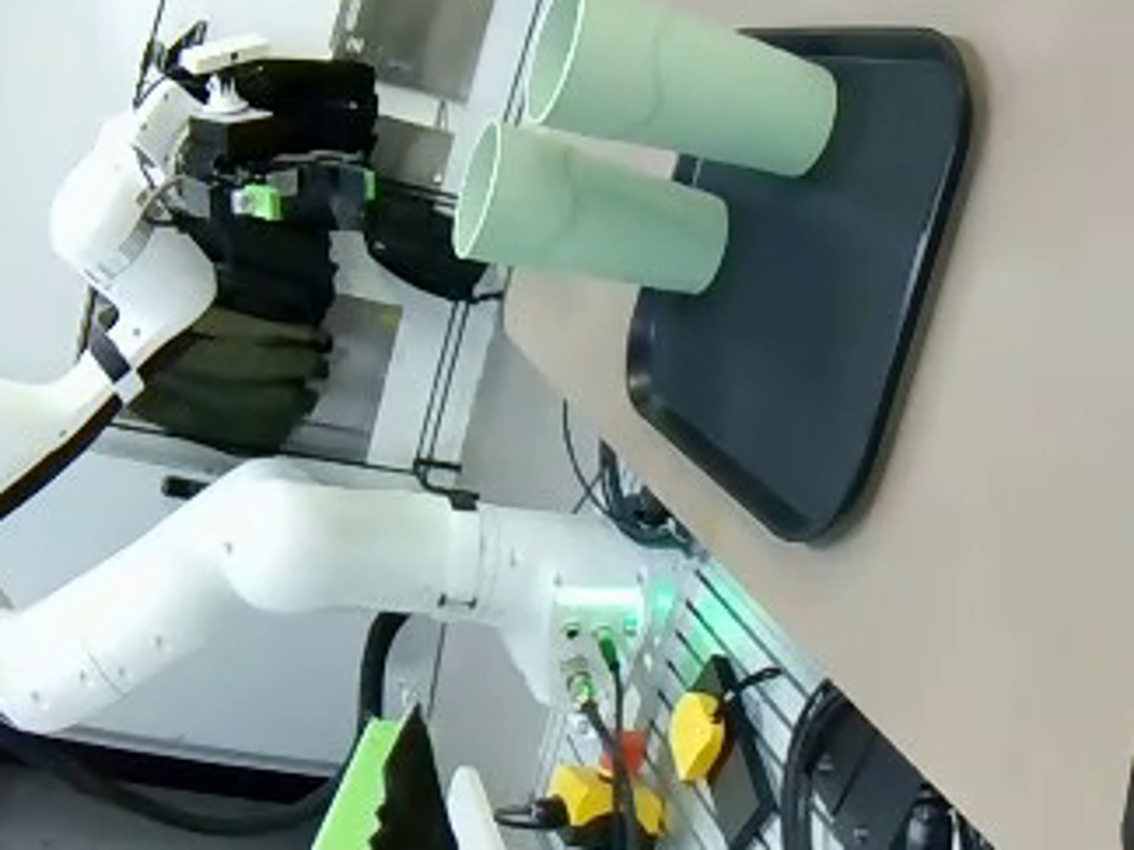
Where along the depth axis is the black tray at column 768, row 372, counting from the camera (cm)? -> 71.3
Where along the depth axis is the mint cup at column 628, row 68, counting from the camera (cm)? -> 62.9
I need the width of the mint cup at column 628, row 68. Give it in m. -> 0.071
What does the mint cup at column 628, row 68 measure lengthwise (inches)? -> 6.8
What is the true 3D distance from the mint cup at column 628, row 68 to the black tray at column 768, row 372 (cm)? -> 18.9
